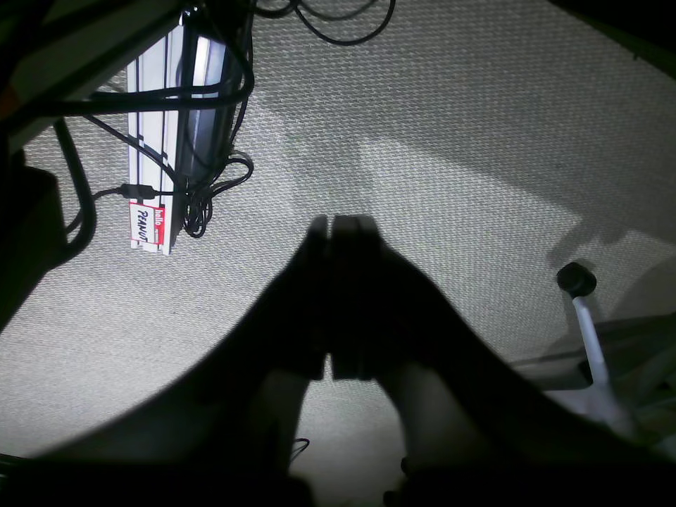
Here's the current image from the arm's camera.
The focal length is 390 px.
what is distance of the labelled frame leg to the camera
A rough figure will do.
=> 48 centimetres.
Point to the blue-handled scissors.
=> Blue-handled scissors not found.
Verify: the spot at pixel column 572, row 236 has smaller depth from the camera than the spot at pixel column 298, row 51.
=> No.
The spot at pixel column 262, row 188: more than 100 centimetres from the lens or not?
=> No.
